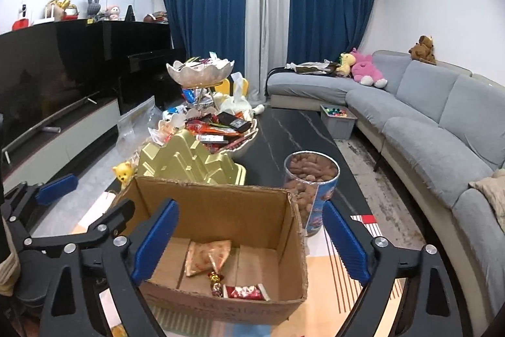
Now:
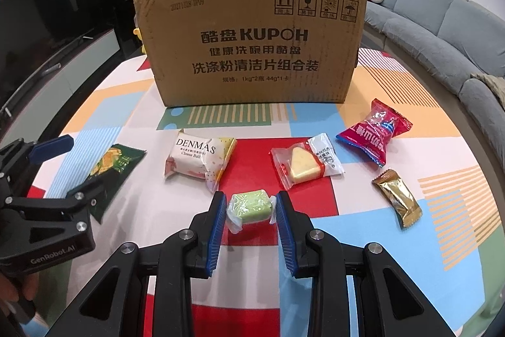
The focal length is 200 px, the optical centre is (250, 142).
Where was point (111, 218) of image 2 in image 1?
out of view
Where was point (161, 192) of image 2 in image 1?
out of view
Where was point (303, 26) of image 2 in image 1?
[229, 313]
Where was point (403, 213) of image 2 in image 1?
out of view
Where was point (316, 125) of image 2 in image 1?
out of view
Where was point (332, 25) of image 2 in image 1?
[258, 315]
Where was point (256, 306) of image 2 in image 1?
out of view
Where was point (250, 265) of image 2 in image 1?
out of view
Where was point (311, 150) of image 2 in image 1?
out of view
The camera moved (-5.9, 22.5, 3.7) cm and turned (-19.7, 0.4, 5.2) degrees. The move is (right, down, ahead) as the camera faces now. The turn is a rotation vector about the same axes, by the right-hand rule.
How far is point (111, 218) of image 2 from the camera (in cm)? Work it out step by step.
In image 1: out of view, so can't triangulate
Depth by eye: about 14.2 cm
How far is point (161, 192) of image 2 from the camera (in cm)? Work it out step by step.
In image 1: out of view, so can't triangulate
Depth by eye: about 16.2 cm
